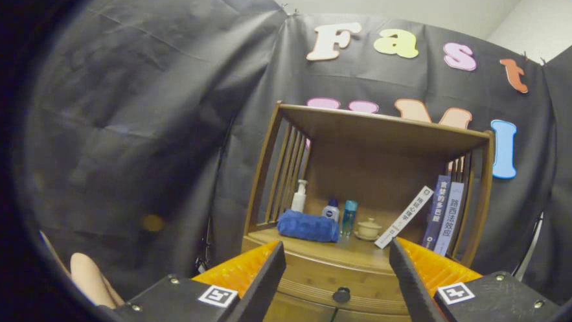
- At which pixel can you see a folded blue towel, and how far away, in centimetres?
= [307, 227], 54 cm
- Next, the distance between the wooden shelf roof at [374, 130] and the spot at pixel [453, 184]. I need it in centimetres. A rough figure will do. Number only.
= 27
- I'd like to know the distance between the spot at pixel [354, 75] and the spot at pixel [205, 252]. I need it in centimetres. A rough figure will do. Number only.
= 118
- whats closer to the camera the spot at pixel [307, 248] or the small dark bottle
= spot at pixel [307, 248]
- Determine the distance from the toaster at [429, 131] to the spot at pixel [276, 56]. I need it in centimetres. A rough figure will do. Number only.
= Toaster not visible.
